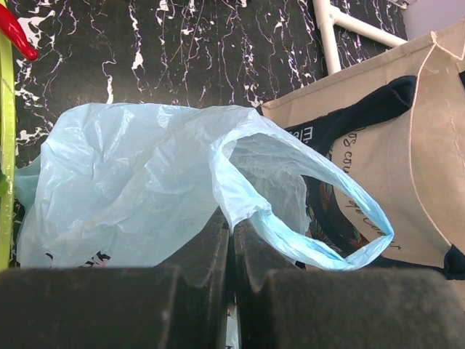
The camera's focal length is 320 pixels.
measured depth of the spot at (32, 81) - 35.5cm.
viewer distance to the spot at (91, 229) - 20.0cm.
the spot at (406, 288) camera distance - 3.2cm.
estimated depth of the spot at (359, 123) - 33.6cm.
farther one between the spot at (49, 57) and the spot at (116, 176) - The spot at (49, 57).
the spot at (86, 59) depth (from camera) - 39.1cm.
